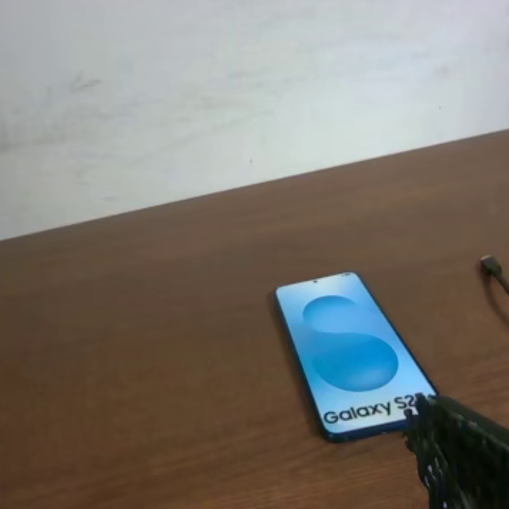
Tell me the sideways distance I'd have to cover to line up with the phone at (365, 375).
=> Right by 10.4 centimeters.
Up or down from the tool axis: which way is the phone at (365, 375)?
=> Down.
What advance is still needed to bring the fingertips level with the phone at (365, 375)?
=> About 16.9 centimeters.
